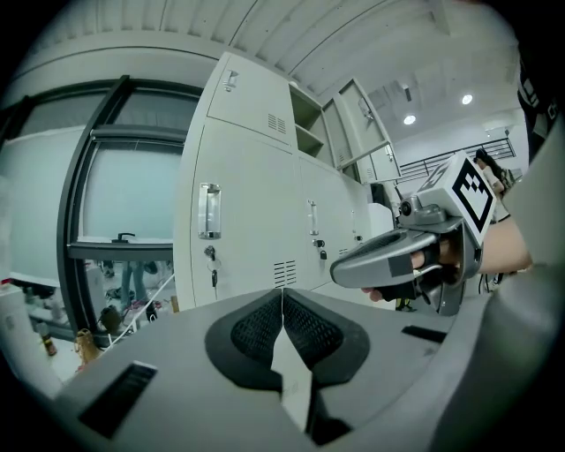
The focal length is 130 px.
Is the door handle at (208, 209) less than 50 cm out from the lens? yes
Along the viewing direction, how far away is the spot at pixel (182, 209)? 0.211 m
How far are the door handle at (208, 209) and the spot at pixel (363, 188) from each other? 0.845 m
